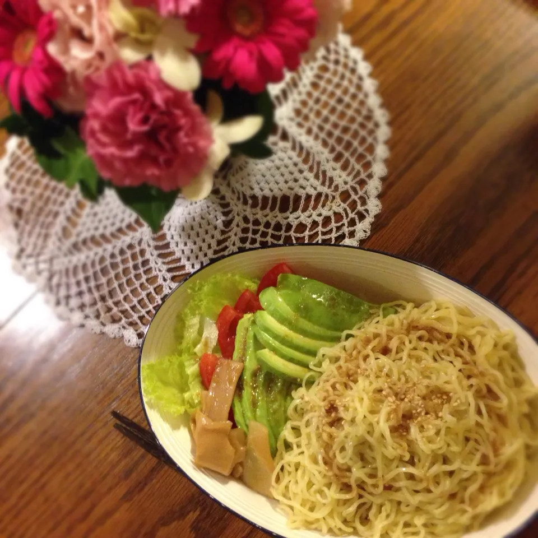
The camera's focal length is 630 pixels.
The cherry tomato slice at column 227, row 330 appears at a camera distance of 37 cm.
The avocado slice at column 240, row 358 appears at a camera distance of 37 cm.
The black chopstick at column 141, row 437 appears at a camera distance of 38 cm.
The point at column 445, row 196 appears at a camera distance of 37 cm.
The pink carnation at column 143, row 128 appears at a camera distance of 26 cm.
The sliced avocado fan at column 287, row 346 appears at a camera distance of 35 cm.
